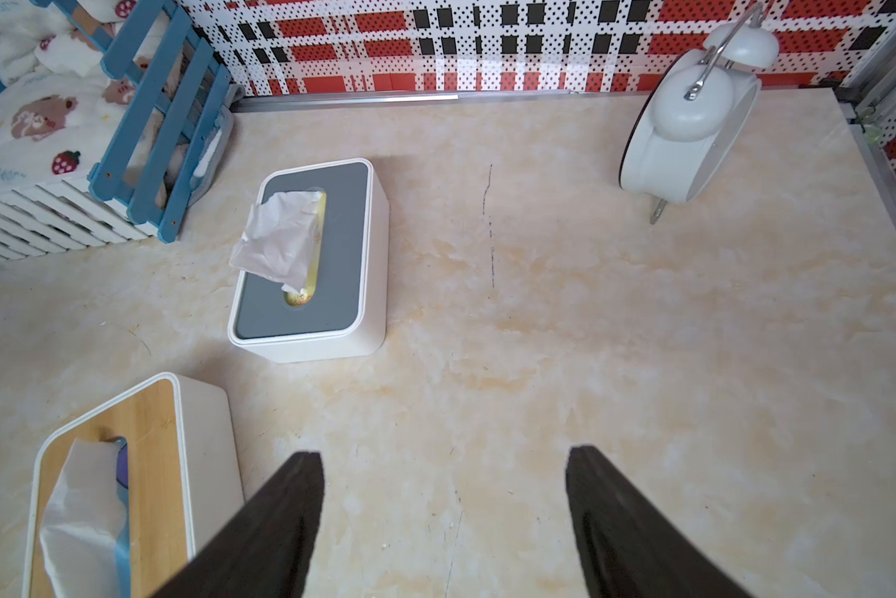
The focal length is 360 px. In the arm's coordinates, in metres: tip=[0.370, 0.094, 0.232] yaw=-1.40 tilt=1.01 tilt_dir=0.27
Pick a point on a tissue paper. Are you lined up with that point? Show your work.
Tissue paper: at (85, 512)
Going straight down, the gripper lands at: (484, 494)
Gap right in the image ≈ -0.265 m
Gap up in the image ≈ -0.012 m
Image right, in the arm's axes = (cos(yaw), sin(yaw)) = (cos(-1.40), sin(-1.40)) = (0.170, -0.985)
Image up, in the arm's axes = (-sin(yaw), cos(yaw)) = (0.985, 0.170)
Move = gap right * image right + gap up * image up = -0.265 * (0.170, -0.985) + (-0.012) * (0.985, 0.170) = (-0.057, 0.259) m
Target = tip + move = (0.370, 0.094) + (-0.057, 0.259) = (0.313, 0.353) m
Distance to move = sqrt((-0.057)^2 + 0.259^2) = 0.265 m
Lined up (within 0.02 m)? 0.265 >= 0.02, so no
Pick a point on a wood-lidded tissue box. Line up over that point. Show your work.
Wood-lidded tissue box: at (163, 456)
Going straight down, the gripper lands at: (484, 494)
Gap right in the image ≈ -0.240 m
Gap up in the image ≈ 0.022 m
Image right, in the arm's axes = (cos(yaw), sin(yaw)) = (cos(-1.40), sin(-1.40)) = (0.170, -0.985)
Image up, in the arm's axes = (-sin(yaw), cos(yaw)) = (0.985, 0.170)
Move = gap right * image right + gap up * image up = -0.240 * (0.170, -0.985) + 0.022 * (0.985, 0.170) = (-0.019, 0.240) m
Target = tip + move = (0.370, 0.094) + (-0.019, 0.240) = (0.351, 0.334) m
Distance to move = sqrt((-0.019)^2 + 0.240^2) = 0.241 m
Already lined up (within 0.02 m)? 0.241 >= 0.02, so no
